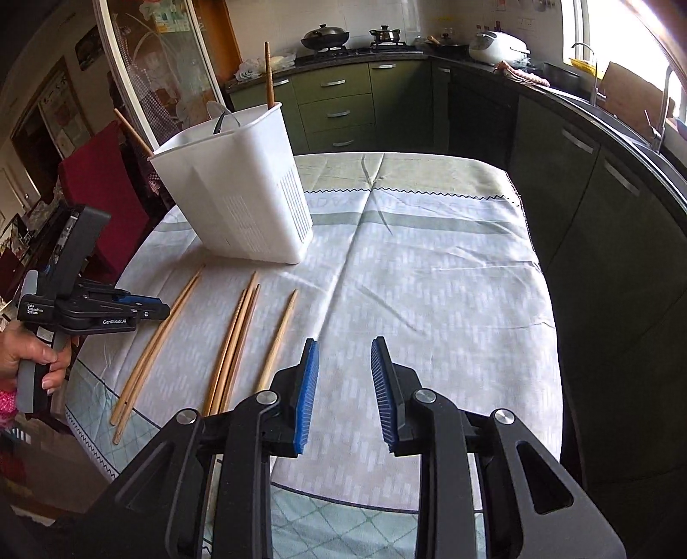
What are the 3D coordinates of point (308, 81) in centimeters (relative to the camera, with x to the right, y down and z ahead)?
(-19.5, -121.7, 124.7)

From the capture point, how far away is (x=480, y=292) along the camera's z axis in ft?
0.73

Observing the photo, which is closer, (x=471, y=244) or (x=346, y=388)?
(x=346, y=388)

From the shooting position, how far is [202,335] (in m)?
0.25

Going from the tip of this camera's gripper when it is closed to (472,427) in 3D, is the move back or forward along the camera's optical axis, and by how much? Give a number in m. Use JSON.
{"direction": "back", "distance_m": 0.059}

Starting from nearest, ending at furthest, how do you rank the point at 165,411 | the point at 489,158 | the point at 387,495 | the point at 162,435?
the point at 162,435 < the point at 387,495 < the point at 165,411 < the point at 489,158

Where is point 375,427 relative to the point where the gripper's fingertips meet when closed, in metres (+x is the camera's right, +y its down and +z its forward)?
(0.024, 0.068, 0.044)

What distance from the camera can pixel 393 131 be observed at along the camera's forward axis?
1565 millimetres

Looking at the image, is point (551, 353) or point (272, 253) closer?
point (551, 353)

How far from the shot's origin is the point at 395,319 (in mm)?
224

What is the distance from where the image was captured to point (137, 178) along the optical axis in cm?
107.9

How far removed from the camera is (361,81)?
1266 mm

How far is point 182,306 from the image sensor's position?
27.3 cm

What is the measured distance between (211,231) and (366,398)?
23.5 centimetres

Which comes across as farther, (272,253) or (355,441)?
(272,253)

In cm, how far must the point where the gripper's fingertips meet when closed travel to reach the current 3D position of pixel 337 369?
8.2

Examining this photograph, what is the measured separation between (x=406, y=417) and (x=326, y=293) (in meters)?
0.18

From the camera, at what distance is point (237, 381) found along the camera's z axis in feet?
0.69

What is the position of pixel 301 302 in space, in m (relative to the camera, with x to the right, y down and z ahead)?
(-0.038, 0.018, 0.250)

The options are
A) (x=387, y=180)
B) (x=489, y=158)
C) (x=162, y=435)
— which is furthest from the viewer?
(x=489, y=158)

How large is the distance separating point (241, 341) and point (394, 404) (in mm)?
188

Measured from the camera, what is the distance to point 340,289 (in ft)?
0.83

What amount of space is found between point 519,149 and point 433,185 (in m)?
0.76

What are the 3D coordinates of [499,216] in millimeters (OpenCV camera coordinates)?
(195, -84, 277)

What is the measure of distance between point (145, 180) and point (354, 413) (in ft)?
4.81

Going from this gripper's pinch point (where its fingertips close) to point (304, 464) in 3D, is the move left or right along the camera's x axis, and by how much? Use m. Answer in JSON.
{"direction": "left", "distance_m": 0.029}

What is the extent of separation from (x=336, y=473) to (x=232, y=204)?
0.787 feet
